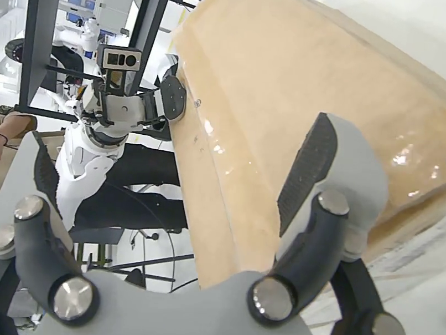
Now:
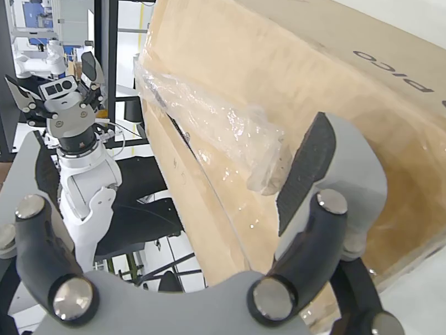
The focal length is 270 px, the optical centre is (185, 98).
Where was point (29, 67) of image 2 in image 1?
[63, 37]
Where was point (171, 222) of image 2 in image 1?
[155, 216]
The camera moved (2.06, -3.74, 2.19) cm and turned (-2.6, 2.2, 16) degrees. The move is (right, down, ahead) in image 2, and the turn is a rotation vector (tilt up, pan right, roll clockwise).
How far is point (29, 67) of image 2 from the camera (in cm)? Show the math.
Same point in image 1: (63, 37)
Lens distortion: small
With the camera's turn undone = (63, 37) rotated by (2.6, -2.2, -16) degrees = (35, 61)
Shift in x = 35 - 29 = 6 px, too small to triangulate
Depth ≈ 156.8 cm
